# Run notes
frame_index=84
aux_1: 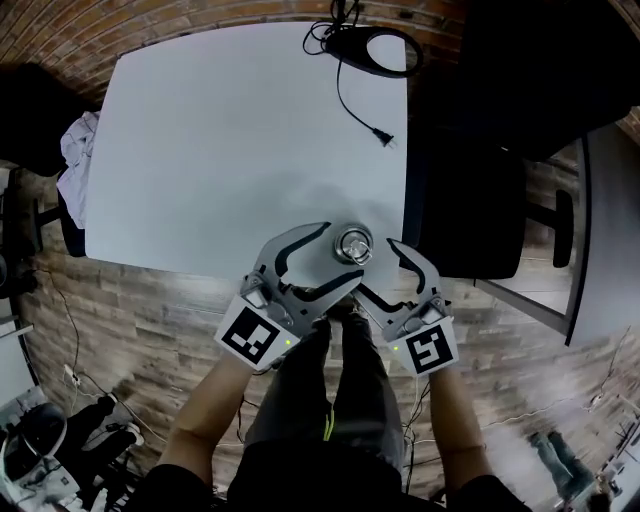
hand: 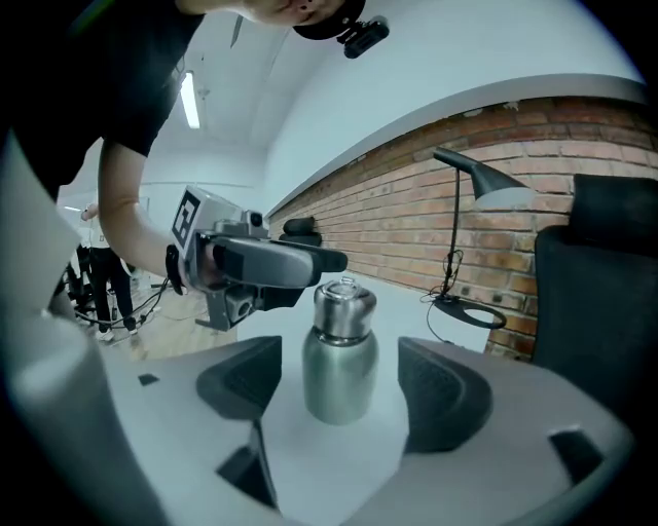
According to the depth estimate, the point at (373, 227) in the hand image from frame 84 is 78.8 cm from the camera.
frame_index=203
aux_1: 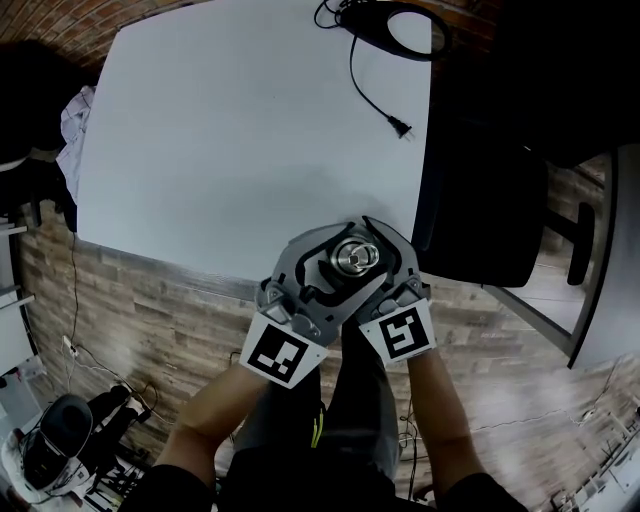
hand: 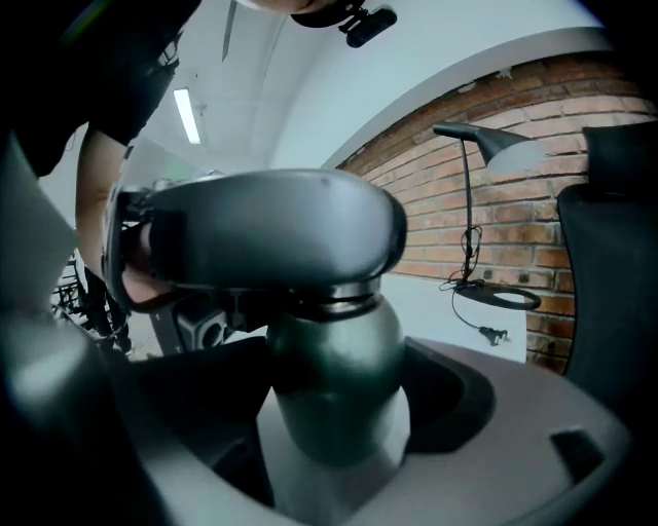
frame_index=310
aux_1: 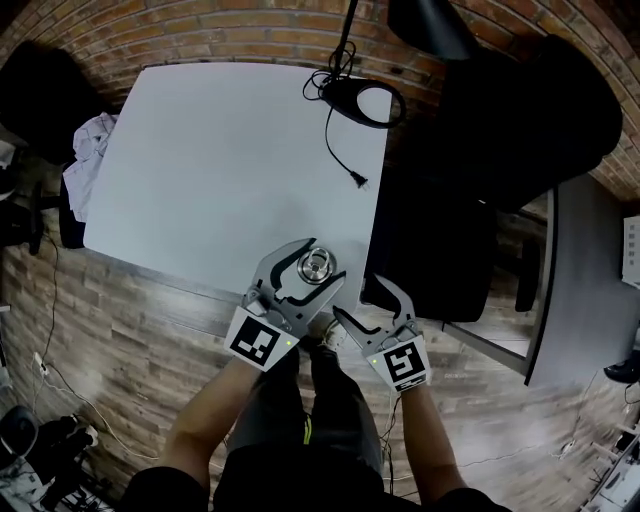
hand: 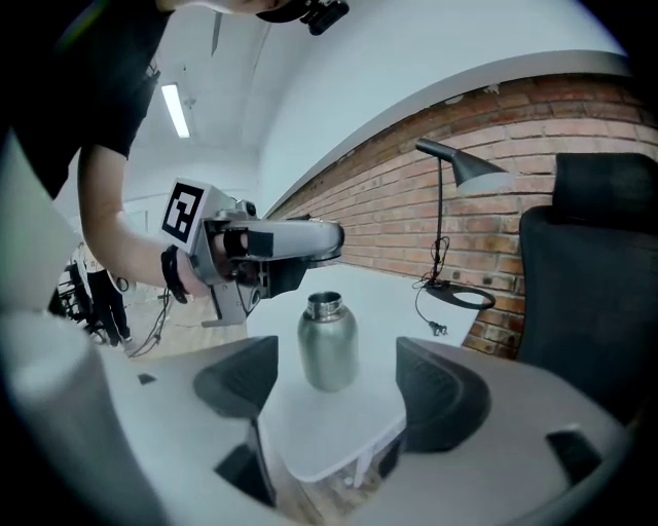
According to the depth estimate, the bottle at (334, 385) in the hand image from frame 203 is 7.3 cm from the camera.
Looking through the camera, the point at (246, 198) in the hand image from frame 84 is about 309.7 cm away.
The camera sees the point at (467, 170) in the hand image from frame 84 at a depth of 31.1 cm.
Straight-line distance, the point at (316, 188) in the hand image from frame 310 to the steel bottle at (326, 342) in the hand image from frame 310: 130.9 cm.
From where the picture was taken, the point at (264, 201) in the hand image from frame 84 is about 290.1 cm away.
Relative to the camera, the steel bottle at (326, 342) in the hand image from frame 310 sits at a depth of 15.0 cm.
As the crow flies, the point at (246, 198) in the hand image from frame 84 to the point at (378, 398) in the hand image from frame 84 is 392.3 cm.
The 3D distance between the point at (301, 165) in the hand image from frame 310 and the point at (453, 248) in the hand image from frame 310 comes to 119.2 cm.
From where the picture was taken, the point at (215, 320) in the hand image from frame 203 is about 8.1 cm away.
